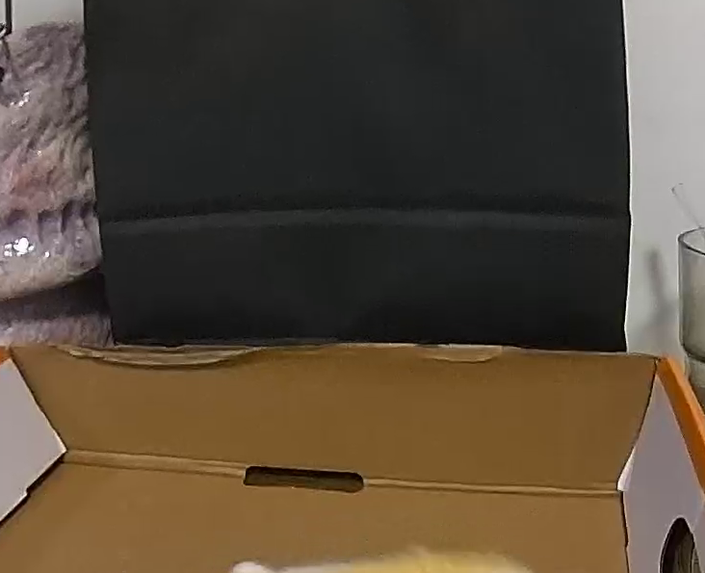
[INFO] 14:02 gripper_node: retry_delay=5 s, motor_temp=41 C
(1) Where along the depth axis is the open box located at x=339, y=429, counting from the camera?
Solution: 13.0 inches.
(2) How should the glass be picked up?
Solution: Gently, by its sides, keeping it upright.
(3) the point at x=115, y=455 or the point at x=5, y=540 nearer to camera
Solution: The point at x=5, y=540.
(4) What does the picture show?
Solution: An open cardboard box with orange edges sits in front of a large black panel or bag, with a glass to the right, something in shiny clear plastic to the left, and a blurry yellow and white thing at the bottom.
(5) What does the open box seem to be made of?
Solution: It seems to be made of cardboard.
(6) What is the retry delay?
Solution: The retry delay is 5 s.
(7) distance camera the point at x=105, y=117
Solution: 13.3 inches.
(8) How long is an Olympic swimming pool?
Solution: 50 metres
